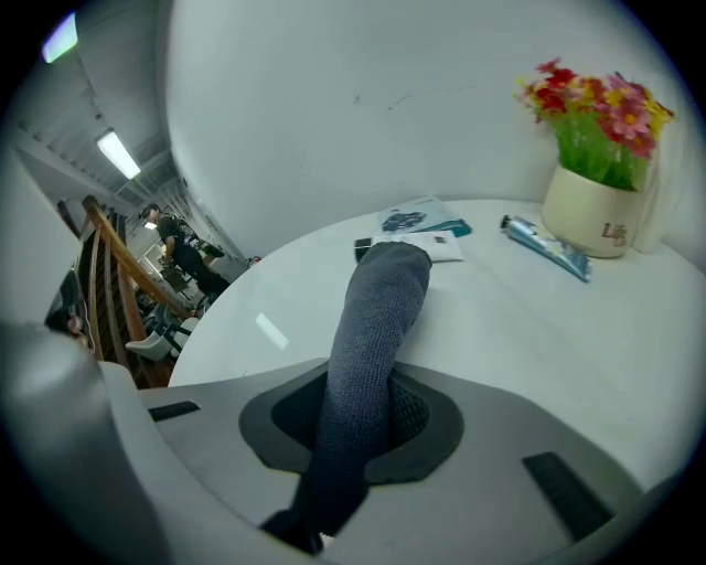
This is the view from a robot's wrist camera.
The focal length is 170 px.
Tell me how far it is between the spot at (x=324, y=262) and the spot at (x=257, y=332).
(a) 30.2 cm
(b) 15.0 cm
b
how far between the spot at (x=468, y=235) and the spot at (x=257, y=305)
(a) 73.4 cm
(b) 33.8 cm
b
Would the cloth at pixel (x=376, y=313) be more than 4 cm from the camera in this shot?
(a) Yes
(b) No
a
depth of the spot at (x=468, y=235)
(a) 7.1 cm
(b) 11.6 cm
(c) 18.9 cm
c
